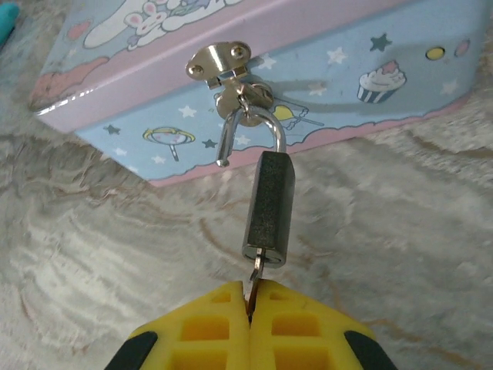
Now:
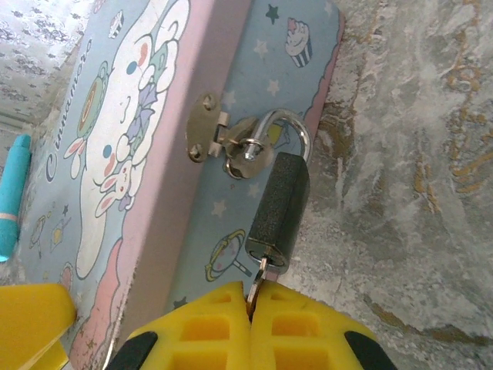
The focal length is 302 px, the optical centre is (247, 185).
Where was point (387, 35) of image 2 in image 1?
out of view
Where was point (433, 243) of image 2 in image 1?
[481, 94]
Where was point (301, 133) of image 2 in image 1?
moved
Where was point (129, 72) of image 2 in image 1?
out of view
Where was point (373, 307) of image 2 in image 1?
[415, 139]
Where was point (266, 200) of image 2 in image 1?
moved
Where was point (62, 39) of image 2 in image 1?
out of view
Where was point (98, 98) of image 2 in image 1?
out of view
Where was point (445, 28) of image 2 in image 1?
out of view
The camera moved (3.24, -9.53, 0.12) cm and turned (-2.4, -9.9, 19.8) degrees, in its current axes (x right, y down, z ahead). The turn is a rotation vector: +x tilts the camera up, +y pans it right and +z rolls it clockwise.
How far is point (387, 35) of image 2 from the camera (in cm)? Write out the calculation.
In image 1: out of view, so can't triangulate
Depth by eye ≈ 12.9 cm
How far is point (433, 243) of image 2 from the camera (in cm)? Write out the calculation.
In image 1: (481, 94)
Lens distortion: small
Corrected for the turn = (481, 94) rotated by (2.4, 9.9, -19.8) degrees = (525, -34)
Parallax in y = -34 − 243 = -277 px
Pixels from centre = -34 − 185 = -219 px
Depth = (focal length × move down − pixels from centre × move ahead) ÷ parallax = (302 × (-9.53) − (-219) × 0.12) ÷ (-277) = (-2878.06 − (-26.28)) ÷ (-277) = -2851.78 ÷ (-277) = 10.3 cm
